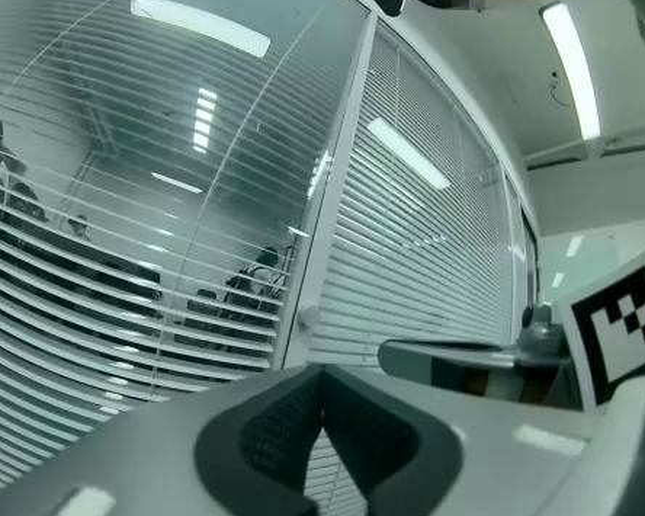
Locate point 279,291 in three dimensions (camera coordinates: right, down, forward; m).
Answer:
(-0.062, 0.048, 0.312)

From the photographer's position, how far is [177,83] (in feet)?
0.82

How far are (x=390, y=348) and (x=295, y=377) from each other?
87 mm

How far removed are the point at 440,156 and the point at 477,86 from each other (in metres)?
1.35

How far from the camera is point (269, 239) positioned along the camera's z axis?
0.32 metres

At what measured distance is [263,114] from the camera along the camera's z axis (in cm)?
33.0

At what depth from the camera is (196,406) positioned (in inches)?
2.37

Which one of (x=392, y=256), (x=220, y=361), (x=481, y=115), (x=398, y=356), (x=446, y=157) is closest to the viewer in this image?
(x=398, y=356)

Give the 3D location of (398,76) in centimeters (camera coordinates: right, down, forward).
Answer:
(25.9, -62.6, 60.5)

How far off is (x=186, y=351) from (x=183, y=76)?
40.6cm

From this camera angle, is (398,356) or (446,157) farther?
(446,157)

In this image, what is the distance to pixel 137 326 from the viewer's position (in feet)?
0.68

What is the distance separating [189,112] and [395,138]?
1.548ft

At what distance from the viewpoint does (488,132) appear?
1081 mm

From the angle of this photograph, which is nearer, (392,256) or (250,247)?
(250,247)

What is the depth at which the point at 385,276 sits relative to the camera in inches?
16.73

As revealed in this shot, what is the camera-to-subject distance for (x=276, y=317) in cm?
29.5

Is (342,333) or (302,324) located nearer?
(302,324)

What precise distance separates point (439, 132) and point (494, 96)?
6.043ft

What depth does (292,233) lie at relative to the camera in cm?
33.6

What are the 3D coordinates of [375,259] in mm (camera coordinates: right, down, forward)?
(102, 3, 416)

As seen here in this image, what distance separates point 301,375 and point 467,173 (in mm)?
975

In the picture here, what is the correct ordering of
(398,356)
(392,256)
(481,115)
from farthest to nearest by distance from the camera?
(481,115) → (392,256) → (398,356)
